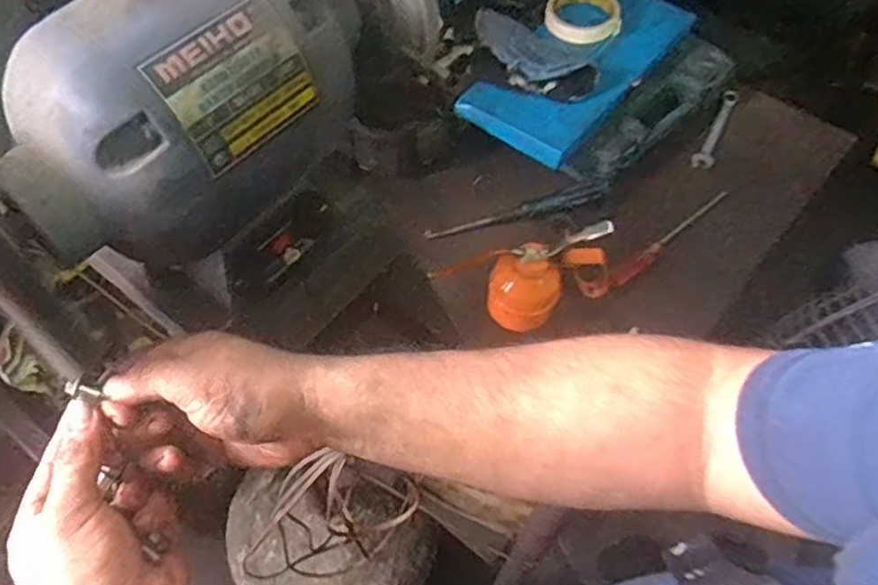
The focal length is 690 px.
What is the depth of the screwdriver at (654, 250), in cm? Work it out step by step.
Edges: (607, 280), (725, 197)
Physical span across the line of sight ≈ 17.3 cm
Apparent span = sqrt((725 - 607)^2 + (280 - 197)^2) = 144 px
Distance from the camera = focal length * physical span / apparent span = 690 * 17.3 / 144 = 82.9 cm
